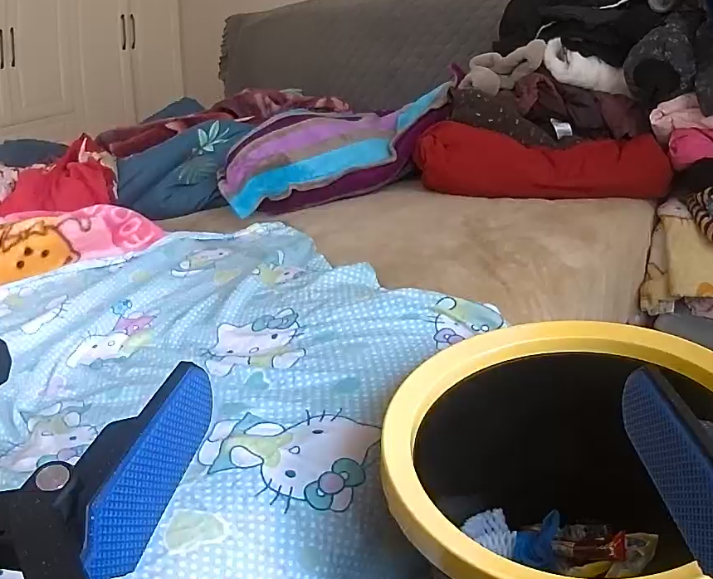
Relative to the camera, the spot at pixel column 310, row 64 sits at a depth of 198.6 centimetres.
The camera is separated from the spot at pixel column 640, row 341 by 37.2 centimetres.
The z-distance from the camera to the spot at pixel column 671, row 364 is 34.9 centimetres.
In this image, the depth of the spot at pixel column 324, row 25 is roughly 192.3 centimetres.
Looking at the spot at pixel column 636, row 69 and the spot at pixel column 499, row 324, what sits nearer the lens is the spot at pixel column 499, row 324.
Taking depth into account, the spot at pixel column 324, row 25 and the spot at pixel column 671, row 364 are 199.6 centimetres apart.
